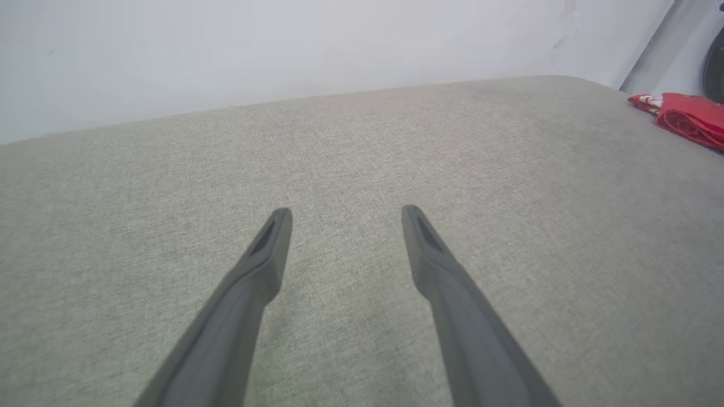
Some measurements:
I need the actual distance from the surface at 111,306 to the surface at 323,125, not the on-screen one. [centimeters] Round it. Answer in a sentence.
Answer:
The surface at 323,125 lies at a distance from the surface at 111,306 of about 22 centimeters.
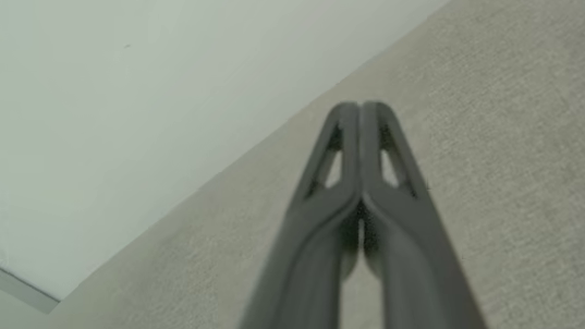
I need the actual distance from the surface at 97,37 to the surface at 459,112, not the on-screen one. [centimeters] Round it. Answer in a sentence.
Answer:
The surface at 459,112 lies at a distance from the surface at 97,37 of about 55 centimeters.
